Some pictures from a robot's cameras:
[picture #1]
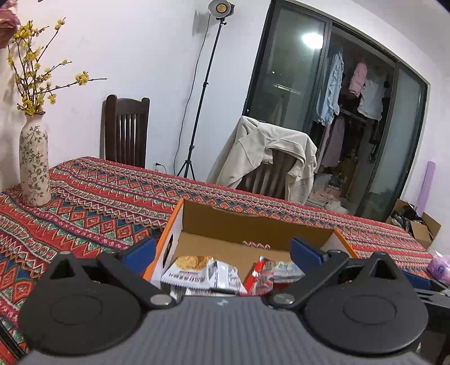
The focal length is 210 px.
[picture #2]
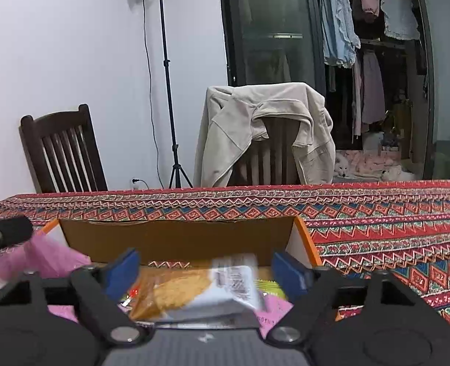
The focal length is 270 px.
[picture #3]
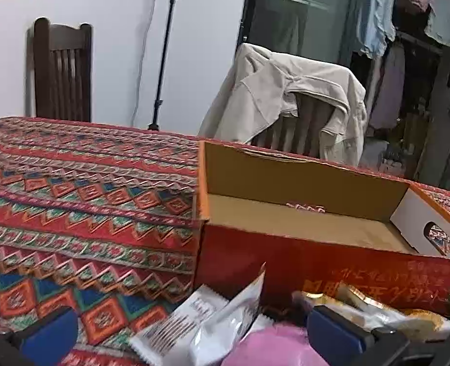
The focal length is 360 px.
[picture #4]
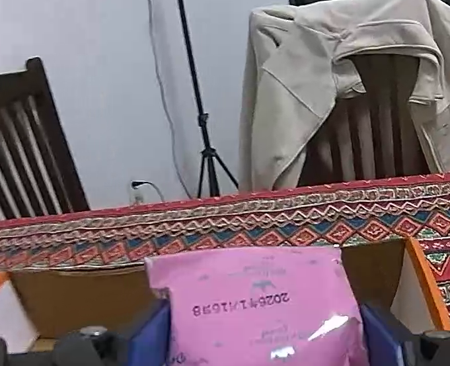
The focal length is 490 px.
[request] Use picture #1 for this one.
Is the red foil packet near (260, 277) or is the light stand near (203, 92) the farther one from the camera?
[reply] the light stand
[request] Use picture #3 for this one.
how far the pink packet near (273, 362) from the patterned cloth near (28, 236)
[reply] 25.3 centimeters
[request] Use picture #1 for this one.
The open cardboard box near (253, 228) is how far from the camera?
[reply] 39.7 centimeters
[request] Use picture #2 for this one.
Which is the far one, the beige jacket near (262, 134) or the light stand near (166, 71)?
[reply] the light stand
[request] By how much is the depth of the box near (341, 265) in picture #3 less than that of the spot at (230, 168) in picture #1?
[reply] 89.0 centimeters
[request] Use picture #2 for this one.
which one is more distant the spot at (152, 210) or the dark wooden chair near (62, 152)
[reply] the dark wooden chair near (62, 152)
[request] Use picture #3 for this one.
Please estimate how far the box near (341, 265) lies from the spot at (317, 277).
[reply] 2.2 centimeters
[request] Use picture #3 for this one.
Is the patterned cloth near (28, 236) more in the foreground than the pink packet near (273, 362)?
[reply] no
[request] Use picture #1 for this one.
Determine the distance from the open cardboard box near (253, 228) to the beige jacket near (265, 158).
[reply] 83.5 centimeters
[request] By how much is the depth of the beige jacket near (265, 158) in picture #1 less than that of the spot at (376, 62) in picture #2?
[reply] 153.3 centimeters
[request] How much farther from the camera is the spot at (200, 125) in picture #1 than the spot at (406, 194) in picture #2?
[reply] 125.7 centimeters
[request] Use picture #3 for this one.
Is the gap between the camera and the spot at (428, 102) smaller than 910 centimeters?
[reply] yes
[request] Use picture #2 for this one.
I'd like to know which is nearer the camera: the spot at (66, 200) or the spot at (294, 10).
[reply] the spot at (66, 200)
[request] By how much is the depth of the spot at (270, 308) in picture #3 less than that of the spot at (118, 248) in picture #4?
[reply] 26.7 centimeters
